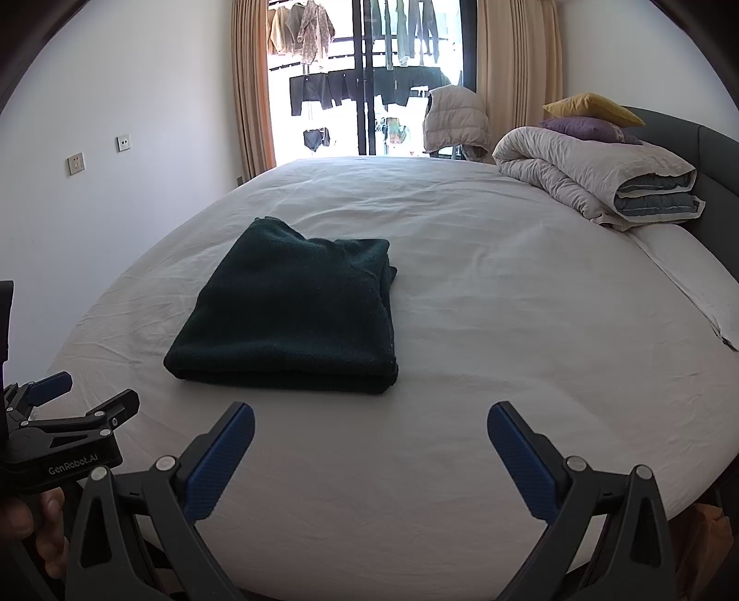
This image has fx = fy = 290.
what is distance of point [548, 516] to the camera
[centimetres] About 6cm.
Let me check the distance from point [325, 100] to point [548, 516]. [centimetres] About 417cm.
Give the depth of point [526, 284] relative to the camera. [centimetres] About 39cm.
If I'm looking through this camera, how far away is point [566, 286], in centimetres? About 40cm.
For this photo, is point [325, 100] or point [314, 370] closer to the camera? Point [314, 370].
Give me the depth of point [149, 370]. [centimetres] About 26cm.
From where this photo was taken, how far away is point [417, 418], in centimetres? About 22cm.
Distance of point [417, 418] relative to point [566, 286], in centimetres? About 37cm.
